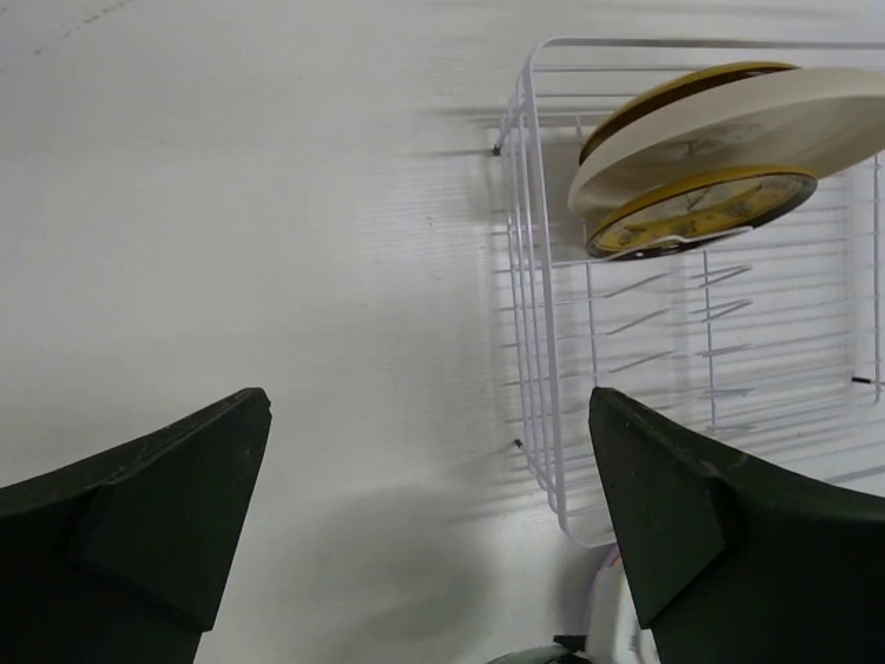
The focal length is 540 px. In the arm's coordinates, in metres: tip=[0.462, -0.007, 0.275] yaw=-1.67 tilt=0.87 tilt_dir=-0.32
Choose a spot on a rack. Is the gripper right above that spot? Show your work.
Rack: pixel (744, 338)
Spot straight below the gripper: (348, 346)
Gap right in the picture ≈ 0.356 m
Gap up in the picture ≈ 0.001 m
Picture right, in the arm's axes = (cos(yaw), sin(yaw)) = (cos(-1.67), sin(-1.67)) = (-0.099, -0.995)
Picture up, in the arm's axes = (-sin(yaw), cos(yaw)) = (0.995, -0.099)
Move = gap right × picture right + gap up × picture up = 0.356 × (-0.099, -0.995) + 0.001 × (0.995, -0.099) = (-0.034, -0.354) m
Goal = tip + move = (0.462, -0.007) + (-0.034, -0.354) = (0.428, -0.361) m
Length of the move = √((-0.034)² + (-0.354)²) = 0.356 m
Lined up (within 0.02 m)? 0.356 ≥ 0.02, so no
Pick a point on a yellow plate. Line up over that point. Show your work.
Yellow plate: pixel (716, 201)
Spot straight below the gripper: (348, 346)
Gap right in the picture ≈ 0.240 m
Gap up in the picture ≈ 0.100 m
Picture right, in the arm's axes = (cos(yaw), sin(yaw)) = (cos(-1.67), sin(-1.67)) = (-0.099, -0.995)
Picture up, in the arm's axes = (-sin(yaw), cos(yaw)) = (0.995, -0.099)
Move = gap right × picture right + gap up × picture up = 0.240 × (-0.099, -0.995) + 0.100 × (0.995, -0.099) = (0.076, -0.249) m
Goal = tip + move = (0.462, -0.007) + (0.076, -0.249) = (0.538, -0.256) m
Length of the move = √(0.076² + (-0.249)²) = 0.260 m
Lined up to begin with (within 0.02 m)? 0.260 ≥ 0.02, so no
